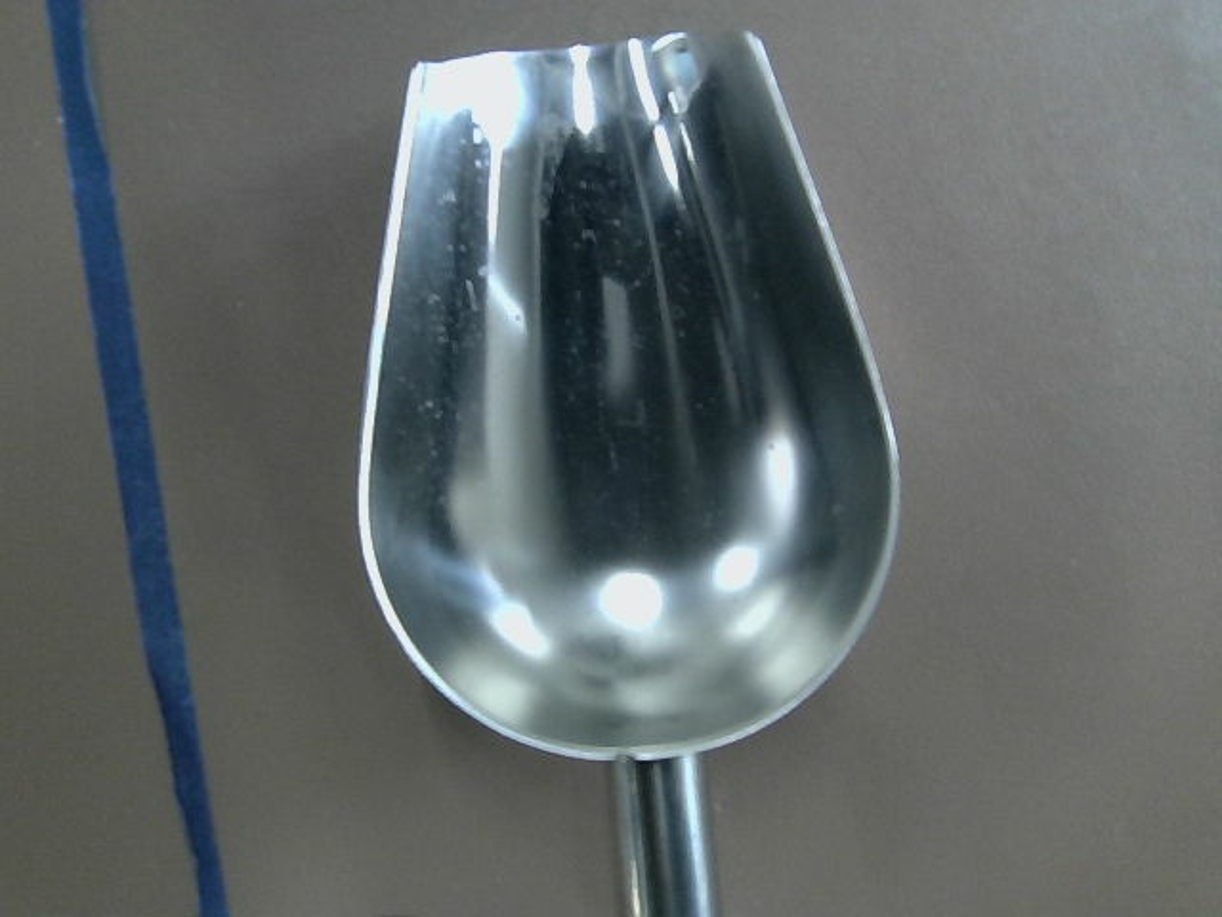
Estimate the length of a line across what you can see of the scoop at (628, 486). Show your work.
True size ≈ 18.9 cm
Opposite edges: (628, 41), (628, 870)
Size in the image = 870 - 41 = 829 px
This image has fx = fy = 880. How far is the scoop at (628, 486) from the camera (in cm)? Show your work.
Distance = focal length * true size / size in the image = 880 * 18.9 / 829 = 20.1 cm
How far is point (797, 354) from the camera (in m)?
0.196
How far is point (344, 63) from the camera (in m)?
0.201
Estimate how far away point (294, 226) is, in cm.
20.3
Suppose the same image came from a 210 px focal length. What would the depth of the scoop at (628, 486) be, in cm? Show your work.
Distance = focal length * true size / size in the image = 210 * 18.9 / 829 = 4.8 cm
